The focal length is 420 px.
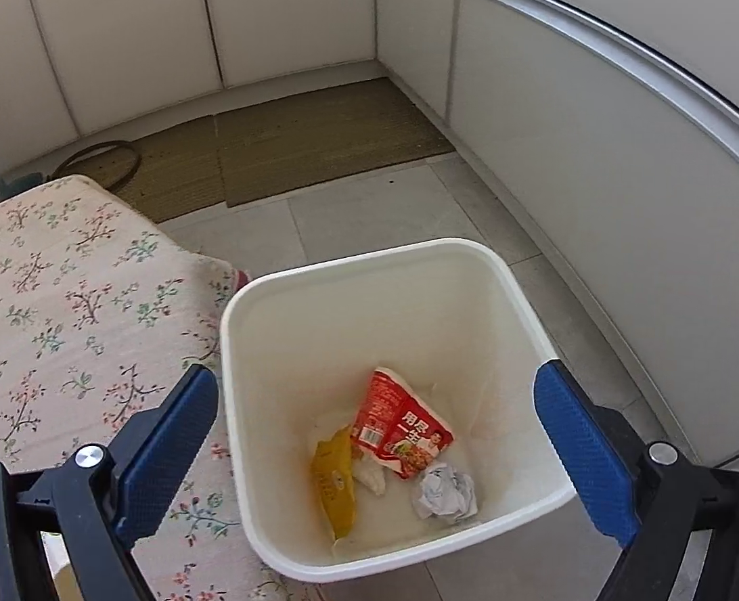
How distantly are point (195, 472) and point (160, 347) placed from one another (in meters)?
0.101

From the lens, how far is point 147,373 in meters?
0.274

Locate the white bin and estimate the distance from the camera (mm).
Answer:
(385, 269), 336 mm

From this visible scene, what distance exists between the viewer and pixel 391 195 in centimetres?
76.5

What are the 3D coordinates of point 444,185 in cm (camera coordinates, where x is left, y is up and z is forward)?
(-14.6, 22.0, 77.5)

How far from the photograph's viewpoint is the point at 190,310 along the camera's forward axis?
314 mm

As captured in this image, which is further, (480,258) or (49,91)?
(49,91)

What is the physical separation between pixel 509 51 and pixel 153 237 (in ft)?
1.675

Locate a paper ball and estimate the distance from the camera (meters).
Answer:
(445, 495), 0.399 meters

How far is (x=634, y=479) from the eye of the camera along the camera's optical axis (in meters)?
0.064

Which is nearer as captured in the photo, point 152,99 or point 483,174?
point 483,174

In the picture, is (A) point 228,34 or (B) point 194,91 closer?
(A) point 228,34

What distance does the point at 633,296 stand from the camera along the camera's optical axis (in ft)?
1.412

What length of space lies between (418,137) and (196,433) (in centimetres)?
88.3

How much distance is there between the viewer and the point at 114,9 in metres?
0.615

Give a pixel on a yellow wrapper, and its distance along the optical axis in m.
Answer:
(336,478), 0.431 m

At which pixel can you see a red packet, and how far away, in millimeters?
(398, 420), 462 millimeters

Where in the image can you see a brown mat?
(317, 139)

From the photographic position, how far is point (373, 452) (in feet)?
1.429

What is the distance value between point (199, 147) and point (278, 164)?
23.3 centimetres

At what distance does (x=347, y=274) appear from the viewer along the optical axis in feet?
1.084

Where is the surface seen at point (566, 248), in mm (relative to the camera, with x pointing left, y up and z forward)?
(-275, 68, 533)
